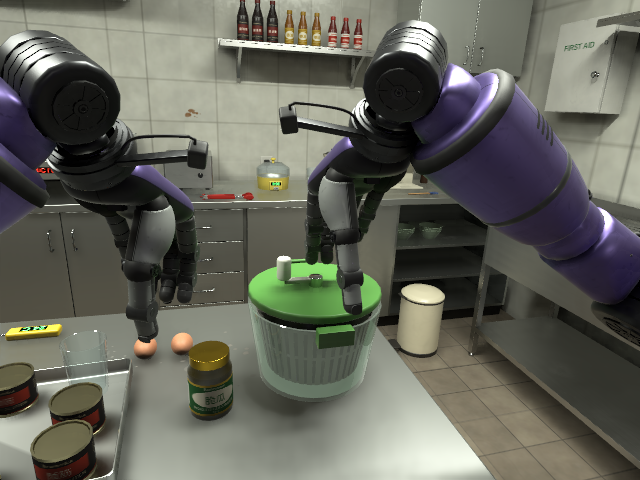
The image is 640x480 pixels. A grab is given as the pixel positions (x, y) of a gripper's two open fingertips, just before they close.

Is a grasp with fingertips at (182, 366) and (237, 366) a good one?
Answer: Yes

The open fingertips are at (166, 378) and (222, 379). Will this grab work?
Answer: No

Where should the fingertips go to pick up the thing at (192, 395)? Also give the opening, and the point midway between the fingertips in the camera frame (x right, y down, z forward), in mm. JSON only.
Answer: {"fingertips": [[180, 371], [237, 365]], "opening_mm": 90, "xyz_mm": [-180, 210, 689]}

